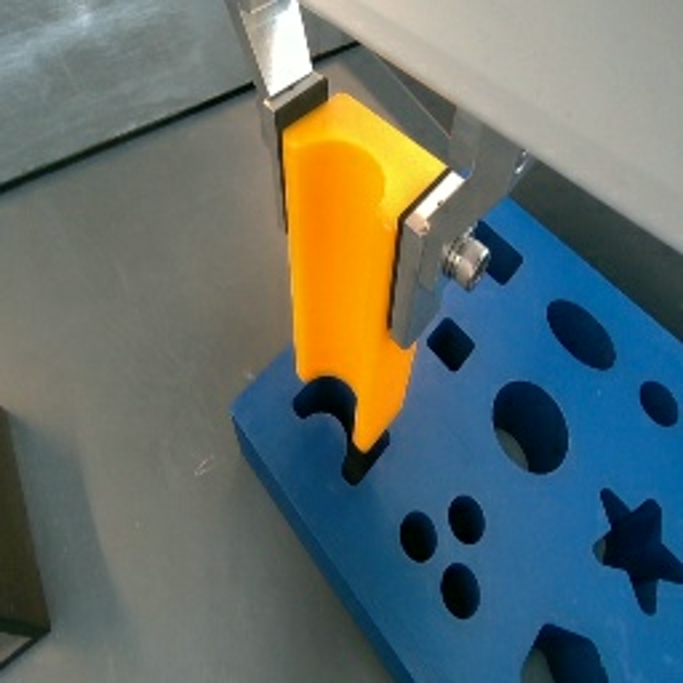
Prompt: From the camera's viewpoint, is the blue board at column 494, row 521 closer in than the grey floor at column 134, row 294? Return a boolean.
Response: true

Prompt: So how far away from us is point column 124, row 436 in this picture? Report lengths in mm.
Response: 273mm

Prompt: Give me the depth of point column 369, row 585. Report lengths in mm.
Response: 197mm

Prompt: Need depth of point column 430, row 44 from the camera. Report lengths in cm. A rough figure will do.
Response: 8cm

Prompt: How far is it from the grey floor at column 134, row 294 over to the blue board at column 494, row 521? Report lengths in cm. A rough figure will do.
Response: 28cm

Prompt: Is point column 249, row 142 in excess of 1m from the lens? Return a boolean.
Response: false

